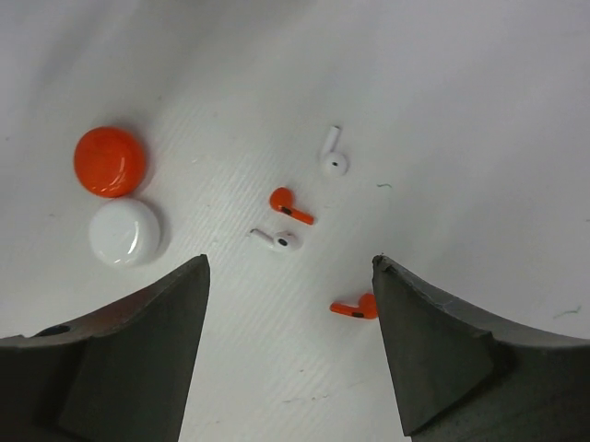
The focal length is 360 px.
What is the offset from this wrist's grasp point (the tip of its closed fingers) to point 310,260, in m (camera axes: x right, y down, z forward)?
(0.012, 0.009, 0.091)

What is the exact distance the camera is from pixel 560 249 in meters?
0.218

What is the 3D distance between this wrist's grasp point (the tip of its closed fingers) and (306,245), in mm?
92

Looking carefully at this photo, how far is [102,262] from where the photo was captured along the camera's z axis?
0.865ft

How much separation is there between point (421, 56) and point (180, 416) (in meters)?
0.232

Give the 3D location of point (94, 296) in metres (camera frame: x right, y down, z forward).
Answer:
(-0.149, 0.056, 0.266)

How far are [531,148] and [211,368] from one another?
0.838ft

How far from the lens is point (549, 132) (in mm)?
216

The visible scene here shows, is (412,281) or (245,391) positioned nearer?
(412,281)

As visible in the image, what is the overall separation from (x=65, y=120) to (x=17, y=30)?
7.7cm

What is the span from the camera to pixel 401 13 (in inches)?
8.89

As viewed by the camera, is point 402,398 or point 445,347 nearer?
point 445,347

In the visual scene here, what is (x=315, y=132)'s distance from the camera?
0.778 feet

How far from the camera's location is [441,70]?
8.82 inches

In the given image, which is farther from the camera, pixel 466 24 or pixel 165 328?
pixel 466 24

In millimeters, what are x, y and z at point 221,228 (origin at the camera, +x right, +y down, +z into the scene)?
(-51, 5, 249)

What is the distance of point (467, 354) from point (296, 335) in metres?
0.185

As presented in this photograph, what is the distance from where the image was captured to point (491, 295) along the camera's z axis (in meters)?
0.225

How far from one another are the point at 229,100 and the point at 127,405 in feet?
0.685

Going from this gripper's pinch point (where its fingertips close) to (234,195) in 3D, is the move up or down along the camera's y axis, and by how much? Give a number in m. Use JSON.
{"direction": "up", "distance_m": 0.035}

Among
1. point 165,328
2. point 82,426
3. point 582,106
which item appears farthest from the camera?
point 582,106

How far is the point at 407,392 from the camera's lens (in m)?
0.104

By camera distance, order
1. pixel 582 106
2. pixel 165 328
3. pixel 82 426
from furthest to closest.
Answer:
1. pixel 582 106
2. pixel 165 328
3. pixel 82 426

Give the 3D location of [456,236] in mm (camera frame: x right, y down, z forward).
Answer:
(102, 9, 227)

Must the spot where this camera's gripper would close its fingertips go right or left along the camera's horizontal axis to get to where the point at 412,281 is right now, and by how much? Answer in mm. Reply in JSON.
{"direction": "right", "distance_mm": 39}

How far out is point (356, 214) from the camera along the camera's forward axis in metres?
0.235

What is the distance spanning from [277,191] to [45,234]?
0.184 meters
